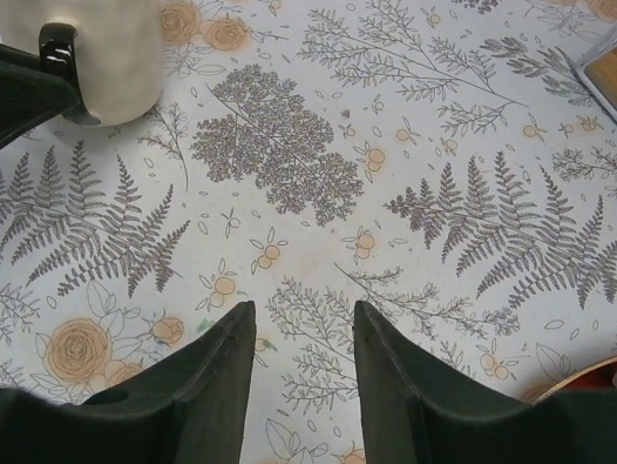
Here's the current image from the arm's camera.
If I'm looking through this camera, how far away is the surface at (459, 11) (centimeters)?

34.4 centimeters

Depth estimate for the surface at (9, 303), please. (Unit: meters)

0.287 meters

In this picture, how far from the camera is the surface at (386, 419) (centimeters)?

8.3 centimeters

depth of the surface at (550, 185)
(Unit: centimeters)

30.9 centimeters

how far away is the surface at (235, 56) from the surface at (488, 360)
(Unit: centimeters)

26.6 centimeters

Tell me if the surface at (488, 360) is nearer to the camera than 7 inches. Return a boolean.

False

